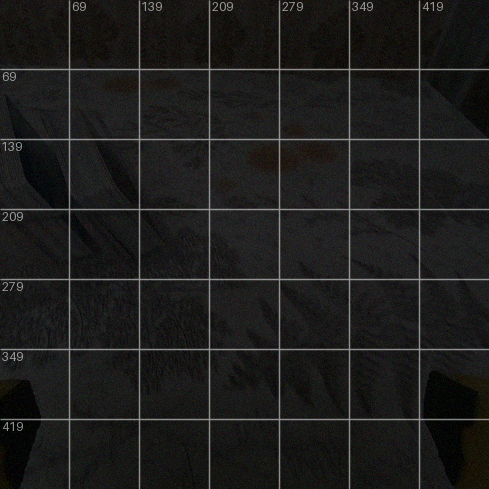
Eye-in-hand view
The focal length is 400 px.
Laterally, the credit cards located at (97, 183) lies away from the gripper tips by 6.0 cm left.
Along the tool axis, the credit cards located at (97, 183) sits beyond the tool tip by 10.7 cm.
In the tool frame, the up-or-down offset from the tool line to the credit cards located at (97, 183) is 2.0 cm up.
